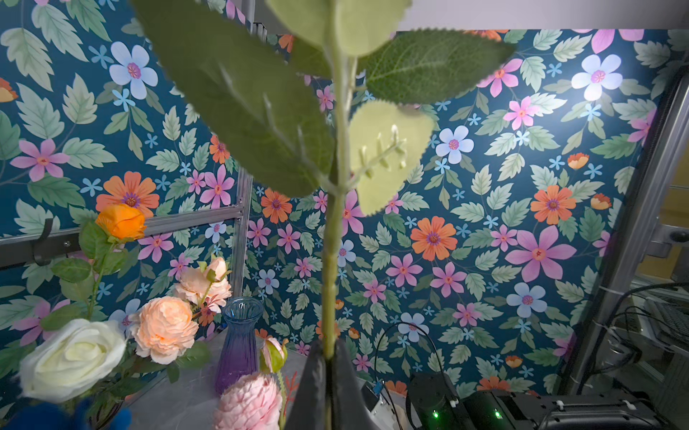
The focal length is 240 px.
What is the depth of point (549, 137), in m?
0.566
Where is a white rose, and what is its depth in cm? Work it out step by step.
Pixel: (73, 360)
Opposite edges: (52, 336), (91, 386)
Size in the image = sqrt((91 - 52)^2 + (386 - 336)^2) = 63 px
Actual size: about 4.5 cm
Distance = focal length * actual size / size in the image = 240 * 4.5 / 63 = 17.1 cm
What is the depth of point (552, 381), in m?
0.633
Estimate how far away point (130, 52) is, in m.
0.452
